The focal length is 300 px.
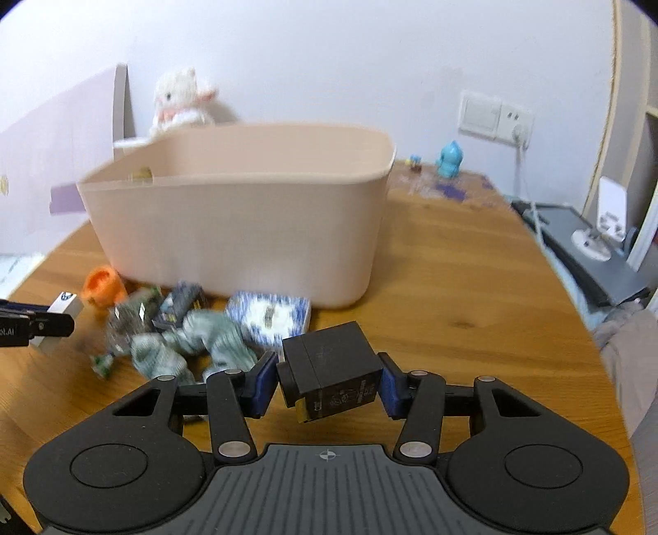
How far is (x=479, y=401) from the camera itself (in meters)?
0.077

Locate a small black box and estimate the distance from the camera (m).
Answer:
(331, 372), 0.117 m

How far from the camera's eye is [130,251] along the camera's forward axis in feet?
0.771

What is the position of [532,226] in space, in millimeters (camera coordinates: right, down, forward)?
(399, -123, 491)

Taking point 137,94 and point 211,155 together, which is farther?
point 137,94

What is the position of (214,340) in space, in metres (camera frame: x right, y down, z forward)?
(-0.071, 0.032, 0.186)

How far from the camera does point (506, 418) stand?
6.3 centimetres

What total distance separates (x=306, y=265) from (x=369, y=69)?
0.505 m

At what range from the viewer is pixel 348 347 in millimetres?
128

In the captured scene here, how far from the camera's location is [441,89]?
1.596ft

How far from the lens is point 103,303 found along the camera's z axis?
240mm

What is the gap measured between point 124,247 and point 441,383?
270 millimetres

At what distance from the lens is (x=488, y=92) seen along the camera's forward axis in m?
0.466

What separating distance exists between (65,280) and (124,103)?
0.576 m

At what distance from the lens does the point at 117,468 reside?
43 mm

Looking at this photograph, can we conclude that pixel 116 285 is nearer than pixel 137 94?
Yes

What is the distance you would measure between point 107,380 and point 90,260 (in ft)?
0.712

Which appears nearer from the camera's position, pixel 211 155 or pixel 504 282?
pixel 504 282

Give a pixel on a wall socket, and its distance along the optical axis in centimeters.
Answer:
(495, 119), 49.6 centimeters

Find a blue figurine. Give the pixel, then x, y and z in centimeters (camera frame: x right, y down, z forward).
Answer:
(450,159), at (23.2, -24.5, 50.8)
